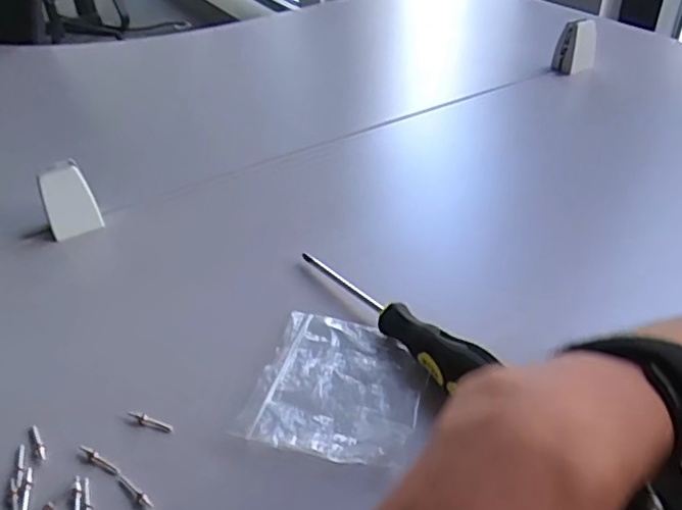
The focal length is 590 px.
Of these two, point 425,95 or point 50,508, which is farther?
point 425,95

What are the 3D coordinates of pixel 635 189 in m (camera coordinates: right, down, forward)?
(0.392, -0.088, 0.791)

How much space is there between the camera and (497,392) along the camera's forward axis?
7.17 inches

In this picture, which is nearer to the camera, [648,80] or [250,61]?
[648,80]

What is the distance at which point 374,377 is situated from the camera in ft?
1.23

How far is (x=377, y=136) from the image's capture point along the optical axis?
72.7cm

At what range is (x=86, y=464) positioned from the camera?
33.6 centimetres

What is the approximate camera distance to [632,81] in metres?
0.73

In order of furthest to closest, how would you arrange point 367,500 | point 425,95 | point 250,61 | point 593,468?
point 425,95 > point 250,61 > point 367,500 > point 593,468

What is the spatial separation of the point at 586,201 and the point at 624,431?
2.309 ft

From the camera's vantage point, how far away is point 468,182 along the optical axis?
31.50 inches

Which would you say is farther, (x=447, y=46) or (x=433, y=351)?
(x=447, y=46)

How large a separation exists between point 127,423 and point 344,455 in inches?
5.27

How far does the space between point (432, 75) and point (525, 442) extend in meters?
1.33

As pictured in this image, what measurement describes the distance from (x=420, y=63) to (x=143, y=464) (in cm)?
122.3

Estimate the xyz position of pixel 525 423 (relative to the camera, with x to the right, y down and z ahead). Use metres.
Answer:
(0.052, 0.047, 0.167)

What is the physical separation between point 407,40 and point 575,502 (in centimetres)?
126.1

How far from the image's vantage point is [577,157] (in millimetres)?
775

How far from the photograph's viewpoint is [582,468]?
0.520 feet

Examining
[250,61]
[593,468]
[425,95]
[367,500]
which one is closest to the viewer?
[593,468]

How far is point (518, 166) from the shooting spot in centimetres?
78.7

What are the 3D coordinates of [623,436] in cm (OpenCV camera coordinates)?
(8.0, 5.1, 16.7)
